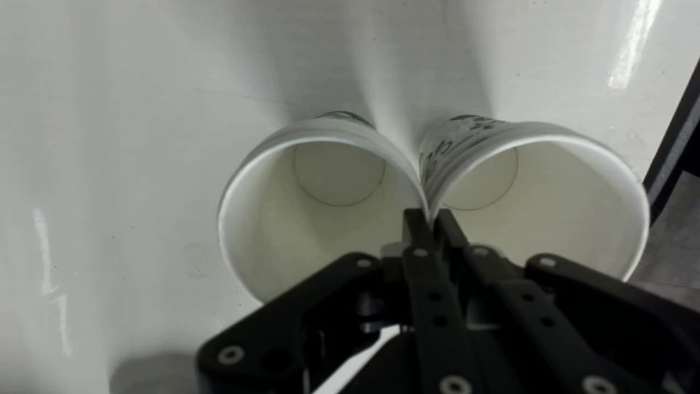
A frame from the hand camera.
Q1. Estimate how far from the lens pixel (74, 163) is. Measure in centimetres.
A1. 32.3

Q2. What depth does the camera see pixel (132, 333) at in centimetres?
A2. 38.2

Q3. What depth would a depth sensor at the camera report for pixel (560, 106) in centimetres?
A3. 28.3

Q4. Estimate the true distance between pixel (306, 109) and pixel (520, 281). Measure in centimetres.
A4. 22.3

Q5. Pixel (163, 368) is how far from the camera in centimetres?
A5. 39.6

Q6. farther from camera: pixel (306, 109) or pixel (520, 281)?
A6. pixel (306, 109)

